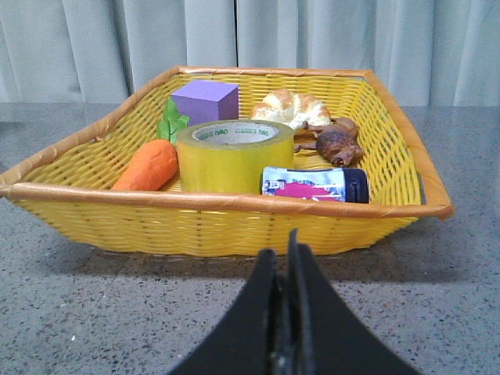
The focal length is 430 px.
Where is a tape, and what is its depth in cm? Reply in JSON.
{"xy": [234, 155], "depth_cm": 35.9}
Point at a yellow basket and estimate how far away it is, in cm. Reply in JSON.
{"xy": [219, 220], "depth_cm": 26.7}
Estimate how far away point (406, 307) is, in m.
0.262
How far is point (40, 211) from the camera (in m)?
0.278
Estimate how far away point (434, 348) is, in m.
0.232
